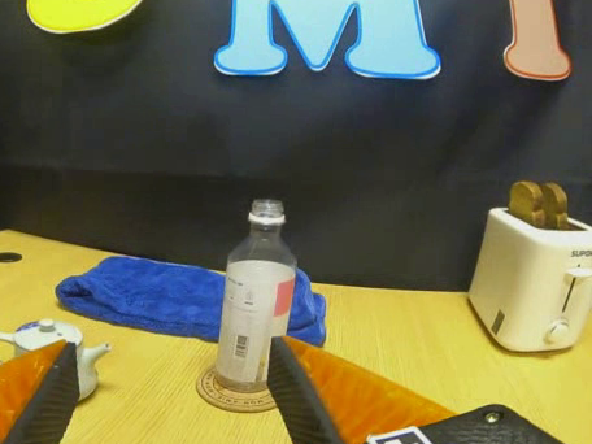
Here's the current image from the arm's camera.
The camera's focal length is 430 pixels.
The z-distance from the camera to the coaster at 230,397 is 12.6 in.
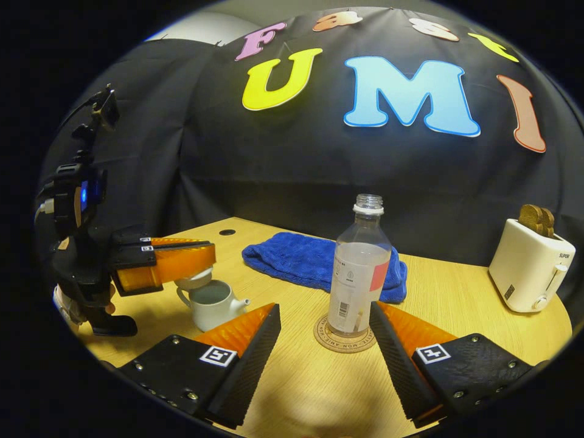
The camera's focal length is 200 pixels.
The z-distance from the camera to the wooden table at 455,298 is 8.6 in.
